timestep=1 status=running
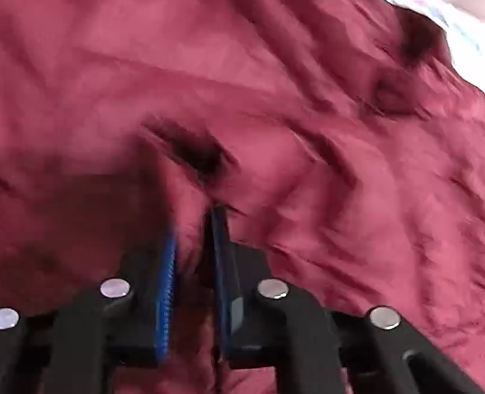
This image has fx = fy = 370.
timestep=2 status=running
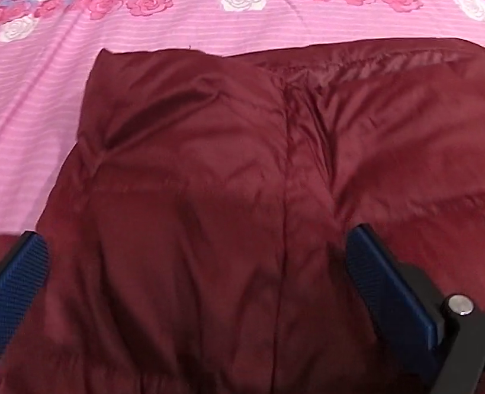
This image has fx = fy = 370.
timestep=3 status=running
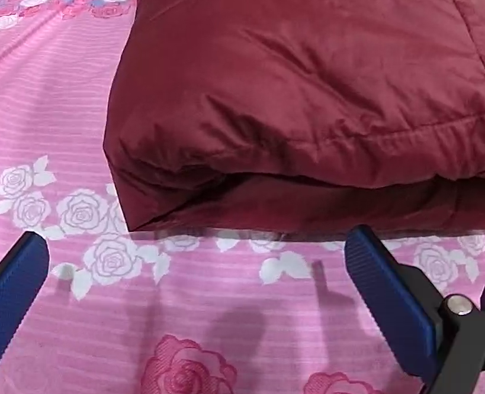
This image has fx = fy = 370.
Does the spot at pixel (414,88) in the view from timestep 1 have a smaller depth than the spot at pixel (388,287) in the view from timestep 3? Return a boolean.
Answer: False
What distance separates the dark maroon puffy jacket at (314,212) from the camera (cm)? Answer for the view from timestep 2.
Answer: About 13.9 cm.
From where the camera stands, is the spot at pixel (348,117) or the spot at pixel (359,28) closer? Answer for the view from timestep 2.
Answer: The spot at pixel (348,117).
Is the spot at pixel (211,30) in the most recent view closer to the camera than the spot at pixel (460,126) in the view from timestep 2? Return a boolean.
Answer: True
